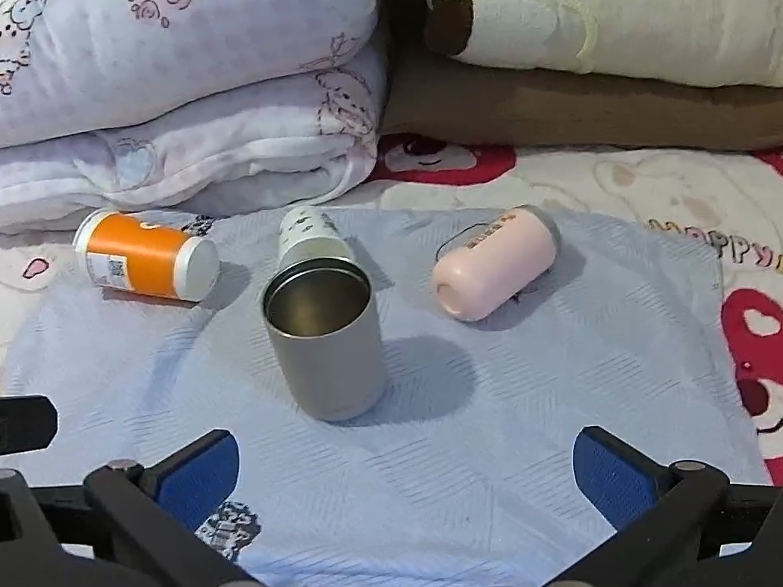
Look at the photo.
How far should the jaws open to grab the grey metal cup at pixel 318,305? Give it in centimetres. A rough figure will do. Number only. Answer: 7
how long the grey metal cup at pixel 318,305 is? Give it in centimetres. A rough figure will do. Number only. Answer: 12
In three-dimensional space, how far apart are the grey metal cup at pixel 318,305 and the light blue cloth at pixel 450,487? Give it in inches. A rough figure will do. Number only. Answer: 6
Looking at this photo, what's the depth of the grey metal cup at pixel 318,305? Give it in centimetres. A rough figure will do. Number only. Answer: 37
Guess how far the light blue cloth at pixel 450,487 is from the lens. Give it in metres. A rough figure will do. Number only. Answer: 0.37
